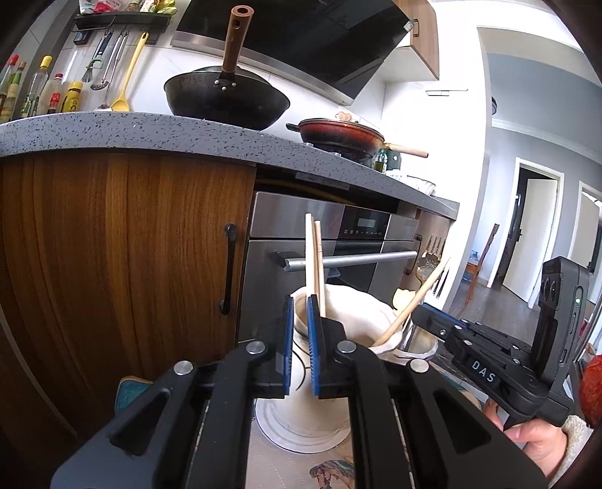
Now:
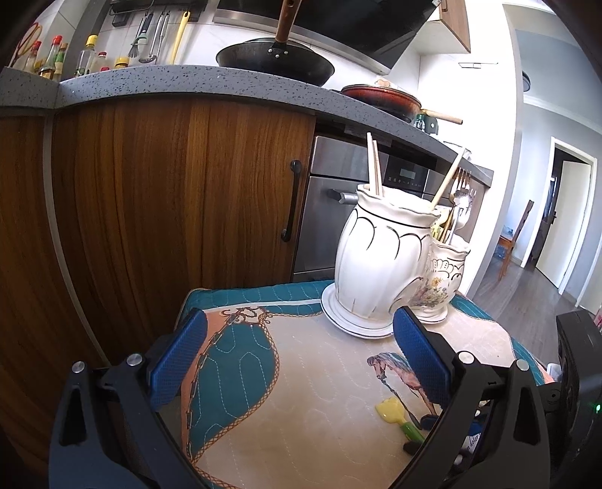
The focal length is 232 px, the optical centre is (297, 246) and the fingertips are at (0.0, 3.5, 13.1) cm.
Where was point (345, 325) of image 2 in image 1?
[285, 443]
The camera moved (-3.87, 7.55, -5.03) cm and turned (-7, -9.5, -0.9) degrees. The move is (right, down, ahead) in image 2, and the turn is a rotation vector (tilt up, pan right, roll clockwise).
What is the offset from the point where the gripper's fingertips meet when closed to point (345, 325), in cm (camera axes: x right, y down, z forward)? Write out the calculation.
Match in image 1: (285, 443)
Lens distortion: too large to triangulate
Estimated depth ~ 22.5 cm
Right of the camera ~ 4.9 cm
Down from the camera ~ 8.1 cm
From the fingertips = (right, down, depth) - fingertips = (4.9, 8.1, 22.5) - (0.0, 3.5, 13.1) = (4.9, 4.6, 9.4) cm
Would closing now pinch that exact spot? no
